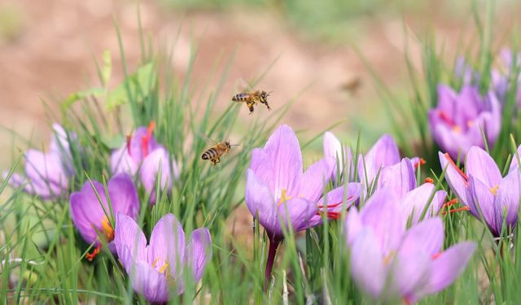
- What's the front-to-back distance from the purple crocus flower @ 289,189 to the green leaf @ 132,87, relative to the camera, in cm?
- roughly 13.9 cm
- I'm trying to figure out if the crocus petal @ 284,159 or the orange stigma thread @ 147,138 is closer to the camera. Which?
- the crocus petal
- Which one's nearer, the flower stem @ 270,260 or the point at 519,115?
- the flower stem @ 270,260
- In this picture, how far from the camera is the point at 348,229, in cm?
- roughly 34.4 cm
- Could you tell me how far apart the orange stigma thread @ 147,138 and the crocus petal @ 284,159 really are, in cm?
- roughly 10.5 cm
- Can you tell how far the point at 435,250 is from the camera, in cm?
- roughly 34.7 cm
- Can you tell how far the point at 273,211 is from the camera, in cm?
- roughly 37.3 cm
